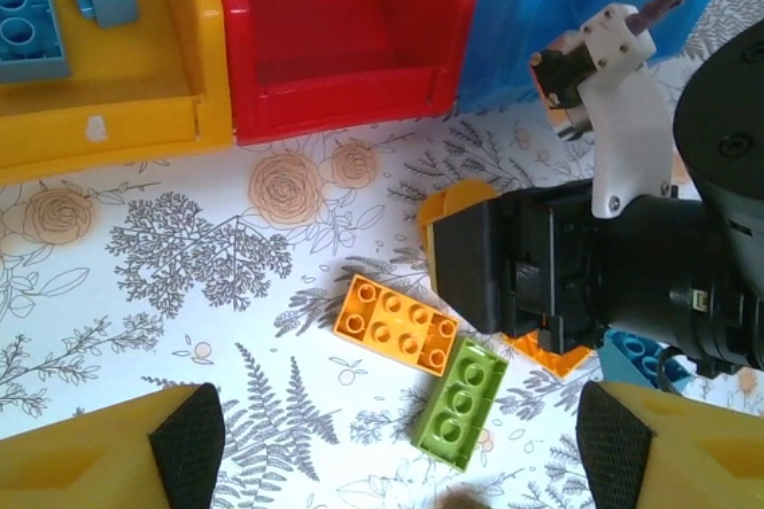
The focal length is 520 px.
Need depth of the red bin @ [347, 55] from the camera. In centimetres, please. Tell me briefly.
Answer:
The red bin @ [347, 55] is at a depth of 30.5 centimetres.
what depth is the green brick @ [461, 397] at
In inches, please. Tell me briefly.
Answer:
The green brick @ [461, 397] is at a depth of 11.3 inches.
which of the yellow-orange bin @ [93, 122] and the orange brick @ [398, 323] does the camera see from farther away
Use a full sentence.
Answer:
Of the yellow-orange bin @ [93, 122] and the orange brick @ [398, 323], the camera is farther from the orange brick.
